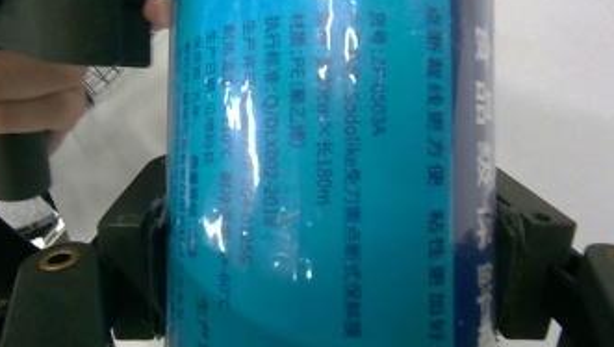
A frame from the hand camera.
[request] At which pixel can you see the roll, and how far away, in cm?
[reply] (x=323, y=162), 5.5 cm
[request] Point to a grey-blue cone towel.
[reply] not found
